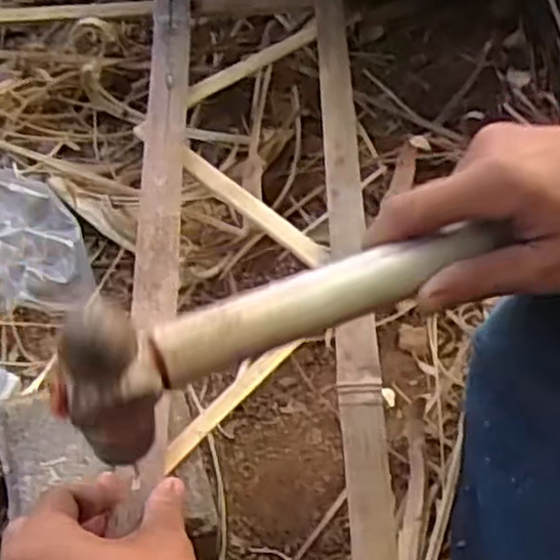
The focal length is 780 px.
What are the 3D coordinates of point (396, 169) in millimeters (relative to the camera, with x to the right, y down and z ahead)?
(82, -78, 567)

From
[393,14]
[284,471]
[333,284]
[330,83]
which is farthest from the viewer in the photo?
[393,14]

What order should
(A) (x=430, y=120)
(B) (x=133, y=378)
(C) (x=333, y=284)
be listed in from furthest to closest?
(A) (x=430, y=120)
(C) (x=333, y=284)
(B) (x=133, y=378)

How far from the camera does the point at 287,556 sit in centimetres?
42.0

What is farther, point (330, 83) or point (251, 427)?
point (330, 83)

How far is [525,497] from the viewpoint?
35.2 cm

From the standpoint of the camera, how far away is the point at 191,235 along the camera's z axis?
0.54 m

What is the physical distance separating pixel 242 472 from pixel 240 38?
424 mm

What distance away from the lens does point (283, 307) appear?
0.30 meters

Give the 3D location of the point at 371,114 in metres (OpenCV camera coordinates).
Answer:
(0.071, -0.130, 0.634)

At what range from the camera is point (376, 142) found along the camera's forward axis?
0.61 m

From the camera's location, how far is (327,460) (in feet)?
1.48

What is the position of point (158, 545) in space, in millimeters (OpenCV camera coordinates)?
(-49, 107, 306)

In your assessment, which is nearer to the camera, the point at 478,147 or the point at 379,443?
the point at 478,147

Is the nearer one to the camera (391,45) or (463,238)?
(463,238)

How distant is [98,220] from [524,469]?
1.100 feet

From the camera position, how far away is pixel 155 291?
0.43 meters

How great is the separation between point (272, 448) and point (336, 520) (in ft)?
0.18

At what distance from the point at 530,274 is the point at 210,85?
319mm

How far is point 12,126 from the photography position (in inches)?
23.29

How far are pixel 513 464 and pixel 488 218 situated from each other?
118 millimetres

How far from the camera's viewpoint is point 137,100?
0.64 meters

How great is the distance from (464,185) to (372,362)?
123 millimetres
